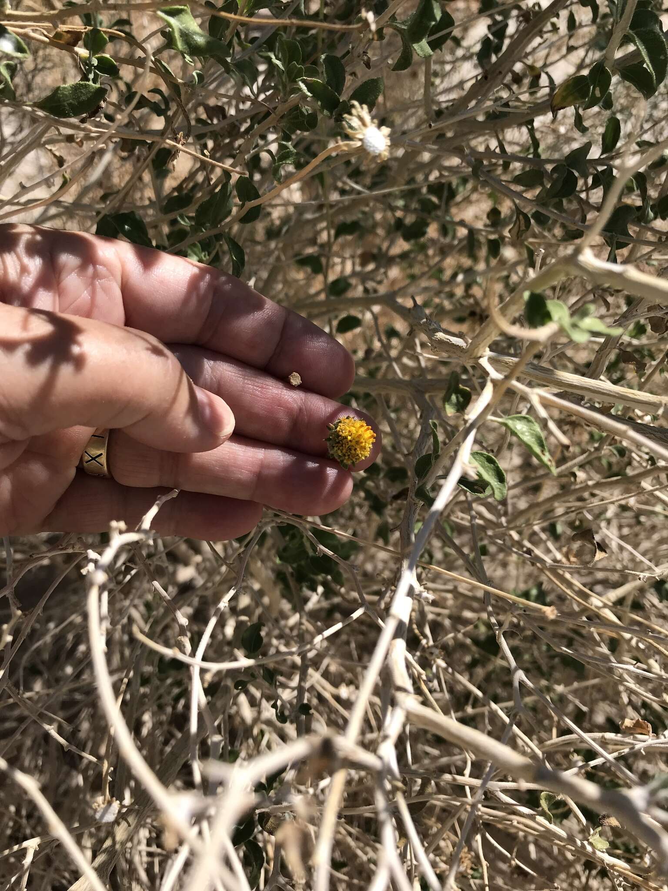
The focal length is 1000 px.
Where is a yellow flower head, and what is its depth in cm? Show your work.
Location: (350, 441)
Opposite edges: (340, 464), (358, 418)
Span in the image = √((358 - 340)² + (464 - 418)²) = 49 px
True span ≈ 1.3 cm
Depth = focal length · true span / span in the image = 1000 · 1.3 / 49 = 26.5 cm
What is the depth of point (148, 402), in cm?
23.7
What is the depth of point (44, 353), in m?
0.226
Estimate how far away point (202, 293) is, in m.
0.264
